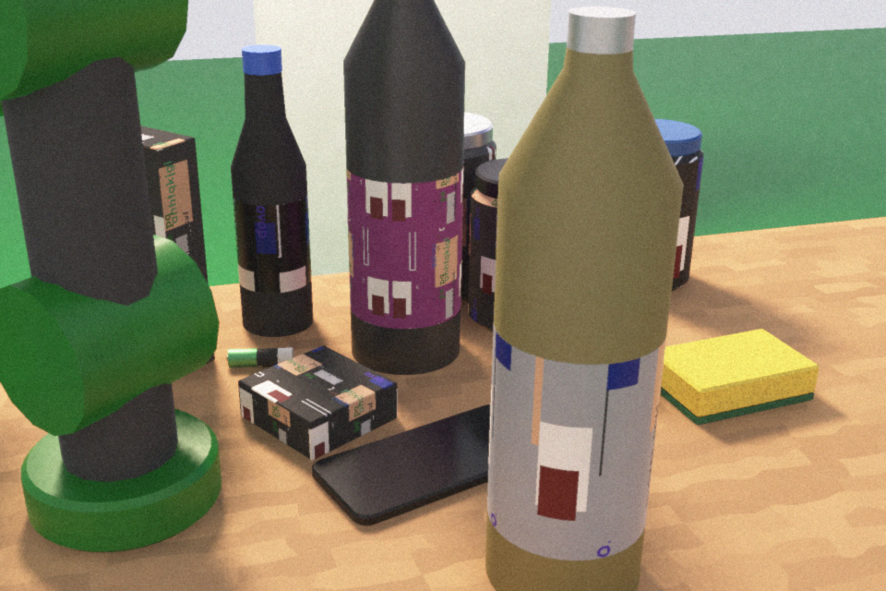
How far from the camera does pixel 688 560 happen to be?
59.8 cm

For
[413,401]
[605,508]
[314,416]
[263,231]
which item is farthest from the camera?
[263,231]

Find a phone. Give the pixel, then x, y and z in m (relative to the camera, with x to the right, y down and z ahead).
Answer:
(409, 467), at (-0.022, 0.111, 0.668)

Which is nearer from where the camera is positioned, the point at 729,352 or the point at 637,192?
the point at 637,192

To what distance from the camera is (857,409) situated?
2.486ft

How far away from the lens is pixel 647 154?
0.46 metres

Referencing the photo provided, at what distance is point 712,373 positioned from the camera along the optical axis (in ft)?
2.44

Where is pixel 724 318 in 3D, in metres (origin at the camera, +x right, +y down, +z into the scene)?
(0.245, 0.020, 0.898)

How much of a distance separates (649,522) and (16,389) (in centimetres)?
38.1

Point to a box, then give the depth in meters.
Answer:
(317, 401), 0.701 meters

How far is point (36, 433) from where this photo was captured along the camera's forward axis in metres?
0.72

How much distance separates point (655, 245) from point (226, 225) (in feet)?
8.53

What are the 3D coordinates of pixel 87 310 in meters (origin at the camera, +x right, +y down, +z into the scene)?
(-0.190, 0.008, 0.550)

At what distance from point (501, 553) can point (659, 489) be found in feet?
0.49

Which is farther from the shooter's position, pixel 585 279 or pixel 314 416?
pixel 314 416

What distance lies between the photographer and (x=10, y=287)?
552 millimetres

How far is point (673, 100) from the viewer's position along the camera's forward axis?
14.467 ft

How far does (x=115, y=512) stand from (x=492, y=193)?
38.2 centimetres

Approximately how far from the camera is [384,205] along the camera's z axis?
74.3 centimetres
